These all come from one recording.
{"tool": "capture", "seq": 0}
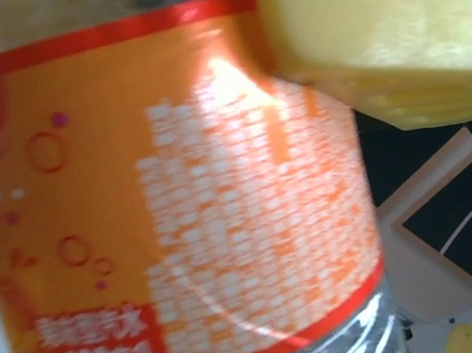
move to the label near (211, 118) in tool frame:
Right 0 inches, up 2 inches, back 1 inch
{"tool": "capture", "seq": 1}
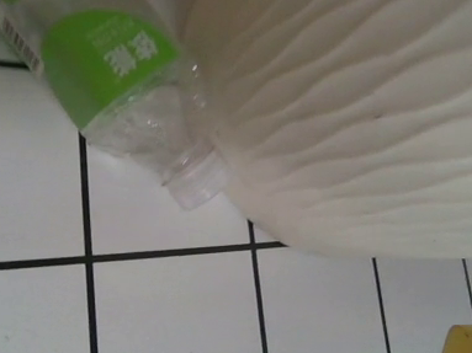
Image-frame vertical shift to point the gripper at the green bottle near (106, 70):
Up
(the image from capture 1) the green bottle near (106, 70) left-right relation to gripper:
Left
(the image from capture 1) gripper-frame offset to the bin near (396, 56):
Right 2 inches, up 1 inch, forward 3 inches
